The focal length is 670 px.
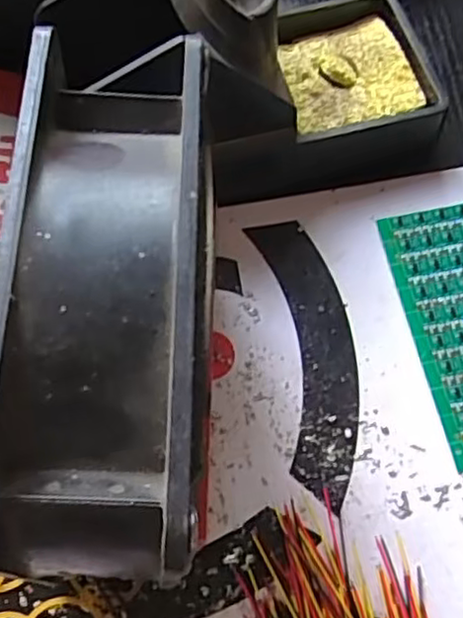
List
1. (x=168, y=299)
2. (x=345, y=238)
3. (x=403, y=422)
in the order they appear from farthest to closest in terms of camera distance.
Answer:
(x=345, y=238) → (x=403, y=422) → (x=168, y=299)

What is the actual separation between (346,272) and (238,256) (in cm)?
4.3

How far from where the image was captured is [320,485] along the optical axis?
9.15 inches

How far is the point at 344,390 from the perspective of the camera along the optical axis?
9.73 inches

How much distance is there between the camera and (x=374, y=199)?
27.8 centimetres

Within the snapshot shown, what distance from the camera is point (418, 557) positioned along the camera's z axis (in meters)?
0.223

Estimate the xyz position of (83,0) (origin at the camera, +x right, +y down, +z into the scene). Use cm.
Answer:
(-5.4, -11.2, 24.3)

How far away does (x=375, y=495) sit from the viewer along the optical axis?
23.2cm

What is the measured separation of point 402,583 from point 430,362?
0.078 metres

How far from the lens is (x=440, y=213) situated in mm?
271

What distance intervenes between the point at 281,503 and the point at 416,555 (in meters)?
0.046

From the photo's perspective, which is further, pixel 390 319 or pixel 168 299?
pixel 390 319

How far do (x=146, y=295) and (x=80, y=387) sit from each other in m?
0.022

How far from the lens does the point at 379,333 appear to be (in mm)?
256

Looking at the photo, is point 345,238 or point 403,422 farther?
point 345,238

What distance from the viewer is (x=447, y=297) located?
260 mm

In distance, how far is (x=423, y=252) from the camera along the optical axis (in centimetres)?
26.5

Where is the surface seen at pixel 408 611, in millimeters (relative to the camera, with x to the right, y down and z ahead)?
(55, 95, 211)

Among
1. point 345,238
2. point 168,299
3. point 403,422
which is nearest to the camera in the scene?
point 168,299

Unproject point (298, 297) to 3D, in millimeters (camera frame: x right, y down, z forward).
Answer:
(26, -5, 261)

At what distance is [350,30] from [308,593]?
0.226 m

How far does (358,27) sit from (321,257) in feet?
0.343

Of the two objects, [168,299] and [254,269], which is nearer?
[168,299]
